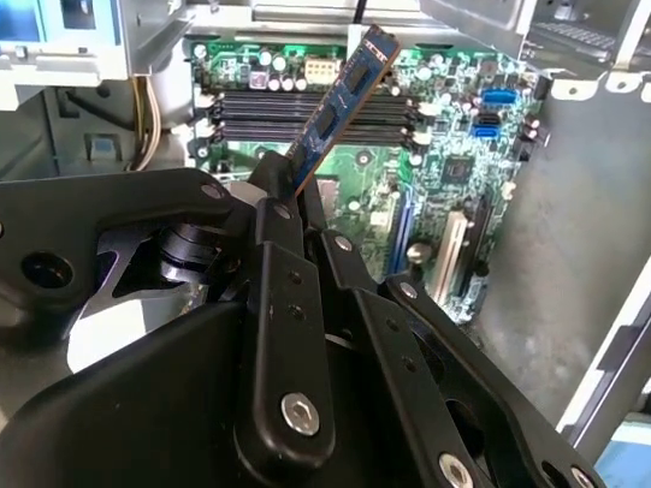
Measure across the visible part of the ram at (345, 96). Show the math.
Actual span ~ 5.0 cm
Edge pixels: (292, 180), (386, 35)
Span in the image = sqrt((386 - 292)**2 + (180 - 35)**2) = 173 px
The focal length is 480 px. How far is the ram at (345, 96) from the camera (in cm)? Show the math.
Depth = focal length * actual span / span in the image = 480 * 5.0 / 173 = 13.9 cm
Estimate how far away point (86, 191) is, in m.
0.090
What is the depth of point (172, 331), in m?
0.075
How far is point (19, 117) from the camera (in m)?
0.309
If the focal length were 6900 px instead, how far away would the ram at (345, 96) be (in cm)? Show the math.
Depth = focal length * actual span / span in the image = 6900 * 5.0 / 173 = 199.4 cm
